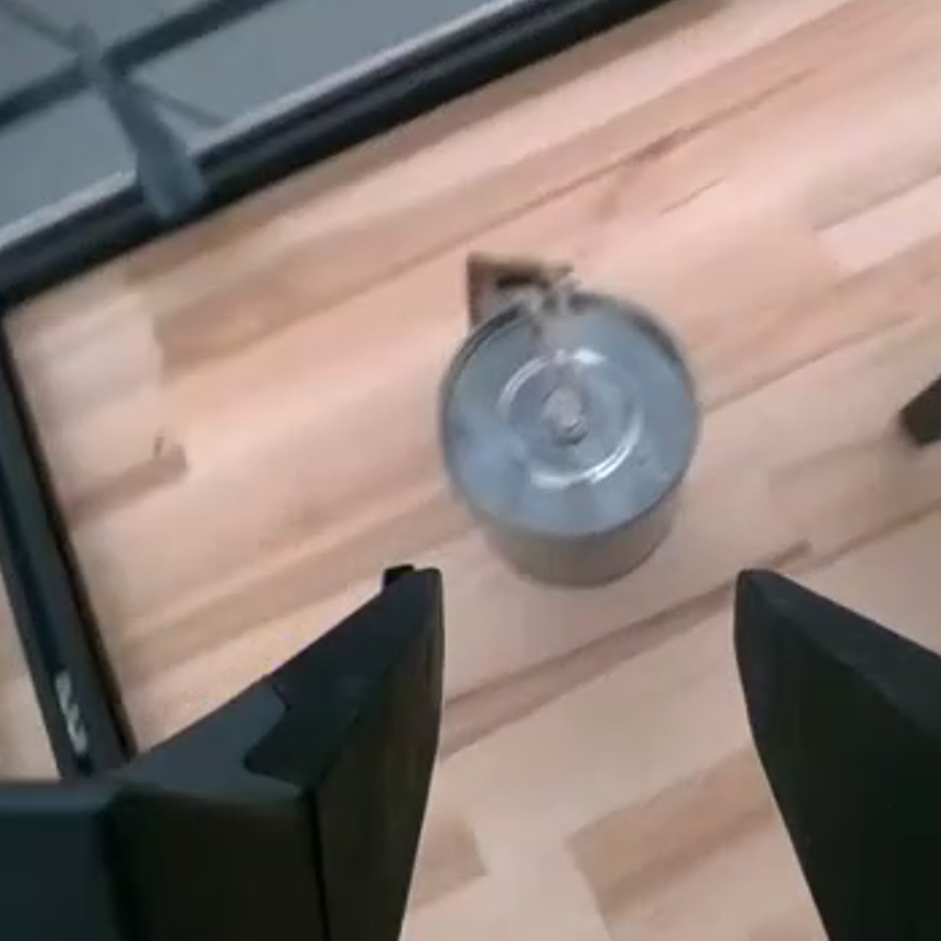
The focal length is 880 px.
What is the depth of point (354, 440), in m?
0.353
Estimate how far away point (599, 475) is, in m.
0.248
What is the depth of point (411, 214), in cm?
37.8
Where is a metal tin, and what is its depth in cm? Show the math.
Pixel: (567, 400)
Edges: (442, 398), (691, 456)
Span in the image = √((691 - 442)² + (456 - 398)²) = 256 px
Physical span ≈ 7.4 cm
Depth = focal length × physical span / span in the image = 880 × 7.4 / 256 = 25.4 cm
